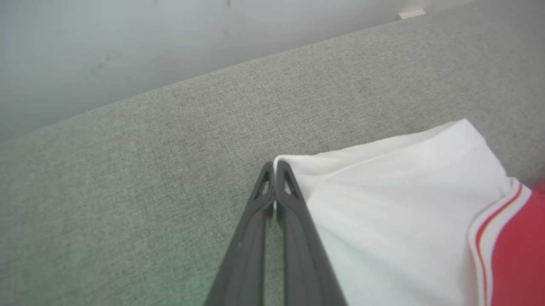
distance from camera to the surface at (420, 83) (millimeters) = 188
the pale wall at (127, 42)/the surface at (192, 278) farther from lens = pale wall at (127, 42)
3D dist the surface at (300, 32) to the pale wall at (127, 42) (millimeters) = 284
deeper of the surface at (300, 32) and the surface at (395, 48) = surface at (300, 32)
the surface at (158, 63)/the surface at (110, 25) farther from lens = surface at (158, 63)
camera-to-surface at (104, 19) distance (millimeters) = 237
